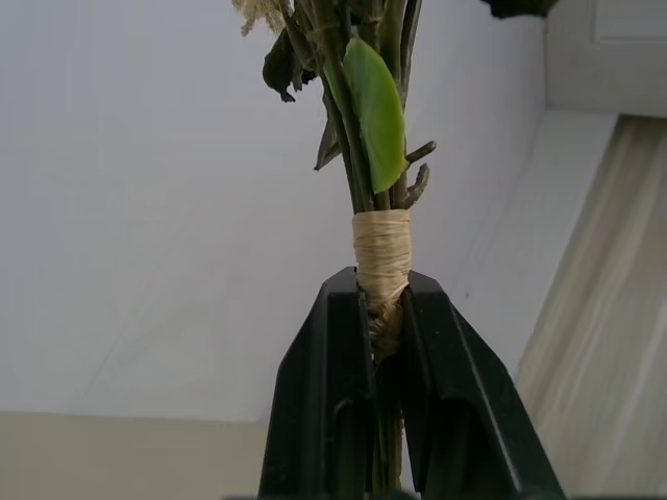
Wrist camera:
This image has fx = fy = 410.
The depth of pixel (616,422) is 41 inches.
Measured in 3D, the distance from pixel (616,422) to pixel (625,272) is 16 inches.
Of pixel (337,124) and pixel (625,272), the shallower in depth is pixel (337,124).
Straight-line distance, pixel (573,377) to pixel (643,366): 7 inches.
Seen from the camera, of pixel (643,366) and pixel (389,149) the further one is pixel (643,366).
